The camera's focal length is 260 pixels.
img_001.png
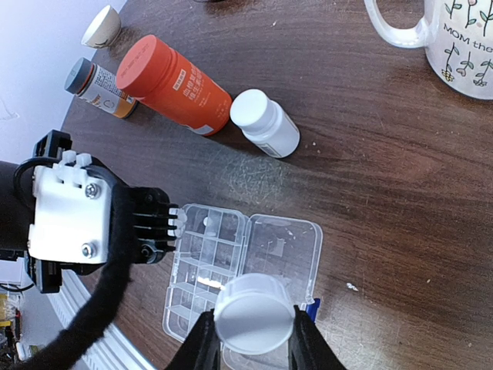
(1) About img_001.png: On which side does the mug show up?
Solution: Right.
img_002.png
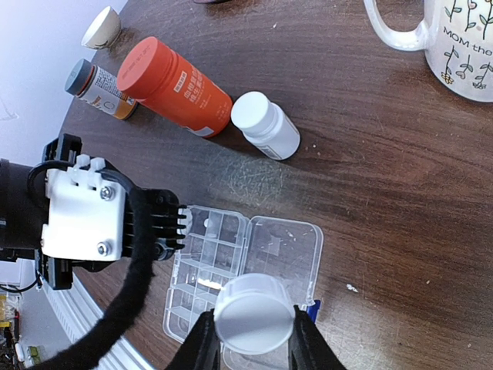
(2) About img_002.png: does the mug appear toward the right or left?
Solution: Right.
